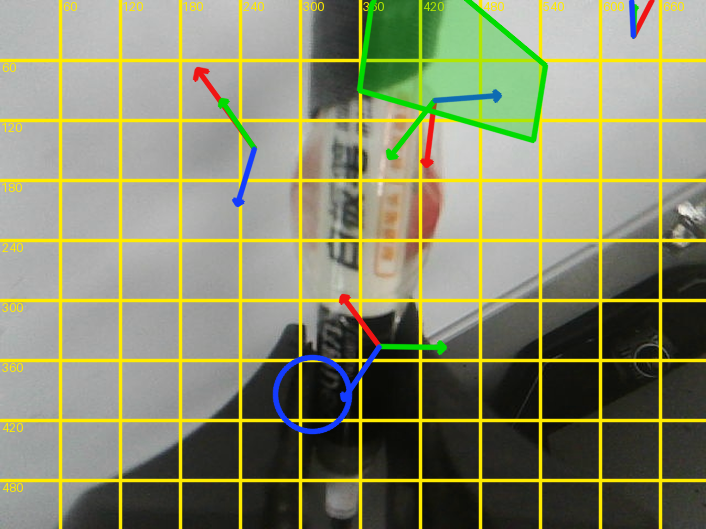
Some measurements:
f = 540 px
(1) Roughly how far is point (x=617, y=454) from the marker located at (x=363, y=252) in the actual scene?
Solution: 29.7 inches.
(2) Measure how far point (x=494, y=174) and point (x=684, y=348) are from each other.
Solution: 28.7 inches.
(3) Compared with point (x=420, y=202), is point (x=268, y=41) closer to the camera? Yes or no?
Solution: No.
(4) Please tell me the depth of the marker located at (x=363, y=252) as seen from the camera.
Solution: 3.7 inches.
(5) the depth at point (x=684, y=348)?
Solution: 32.4 inches.
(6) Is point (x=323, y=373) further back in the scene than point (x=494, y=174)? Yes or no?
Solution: No.
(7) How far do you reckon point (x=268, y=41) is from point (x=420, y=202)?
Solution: 4.2 inches.
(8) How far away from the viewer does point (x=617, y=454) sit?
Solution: 27.9 inches.
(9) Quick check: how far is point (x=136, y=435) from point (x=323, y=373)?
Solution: 10.7 inches.
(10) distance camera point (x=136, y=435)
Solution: 12.9 inches.
